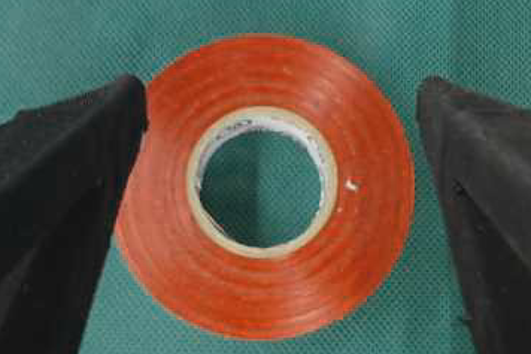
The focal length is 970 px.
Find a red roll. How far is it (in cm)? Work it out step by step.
Pixel: (270, 82)
Edge pixels: (237, 336), (305, 42)
Apparent size = √((305 - 237)² + (336 - 42)²) = 302 px
Actual size ≈ 7.3 cm
Depth = focal length · actual size / apparent size = 970 · 7.3 / 302 = 23.4 cm
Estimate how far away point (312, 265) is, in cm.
22.9
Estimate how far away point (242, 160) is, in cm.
25.3
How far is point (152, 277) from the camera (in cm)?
22.7
